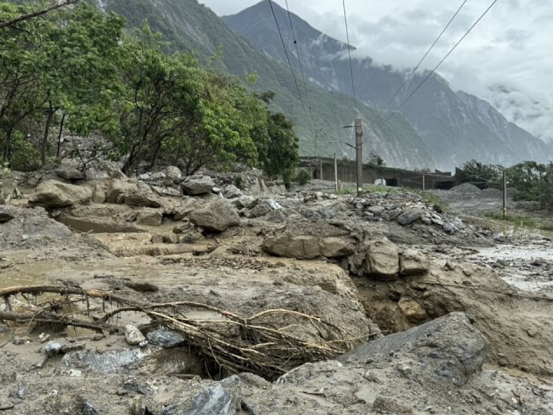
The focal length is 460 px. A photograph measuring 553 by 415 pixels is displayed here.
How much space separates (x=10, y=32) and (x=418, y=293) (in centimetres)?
1244

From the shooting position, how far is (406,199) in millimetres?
18000

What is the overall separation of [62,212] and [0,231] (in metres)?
2.06

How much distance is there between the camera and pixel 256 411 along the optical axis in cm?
249

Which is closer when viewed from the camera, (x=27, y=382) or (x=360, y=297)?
(x=27, y=382)

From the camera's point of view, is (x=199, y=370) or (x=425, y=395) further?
(x=199, y=370)

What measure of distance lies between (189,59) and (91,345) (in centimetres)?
1465

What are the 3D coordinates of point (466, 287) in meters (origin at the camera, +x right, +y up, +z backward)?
(2.54, -1.07, -6.09)

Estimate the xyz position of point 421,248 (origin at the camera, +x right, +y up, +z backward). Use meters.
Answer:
(3.96, -1.12, -12.47)

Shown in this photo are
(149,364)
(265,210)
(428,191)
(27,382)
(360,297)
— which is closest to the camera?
(27,382)

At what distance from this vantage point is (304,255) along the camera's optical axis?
7407 millimetres

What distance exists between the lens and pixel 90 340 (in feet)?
11.9

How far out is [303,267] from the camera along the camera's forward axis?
675cm

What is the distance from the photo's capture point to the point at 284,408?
259cm

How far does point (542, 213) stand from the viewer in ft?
90.2

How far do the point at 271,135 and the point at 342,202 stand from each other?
13315mm

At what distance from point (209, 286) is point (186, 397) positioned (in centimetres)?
297

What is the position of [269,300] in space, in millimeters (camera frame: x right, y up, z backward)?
(-71, -974, -4785)

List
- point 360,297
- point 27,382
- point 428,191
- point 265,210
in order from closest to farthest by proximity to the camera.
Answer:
1. point 27,382
2. point 360,297
3. point 265,210
4. point 428,191

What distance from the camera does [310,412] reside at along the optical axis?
255 centimetres

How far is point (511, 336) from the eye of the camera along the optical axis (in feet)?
17.1

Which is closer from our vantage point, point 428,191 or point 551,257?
point 551,257

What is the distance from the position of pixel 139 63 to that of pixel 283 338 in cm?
1335
